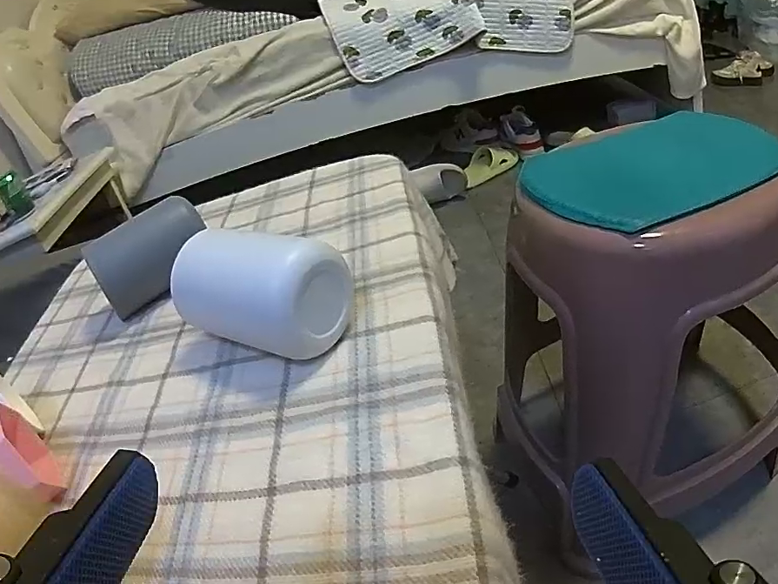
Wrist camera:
Which side of the photo is the grey tube-like cup on, right or left?
Answer: left
In standard image coordinates, is the x value of the smooth white cylindrical container at (272, 293) less than half the image width?
Answer: yes
To push the grey tube-like cup off the nearer of the photo's left and right edges, which side of it do I poke, right or left?
Answer: right
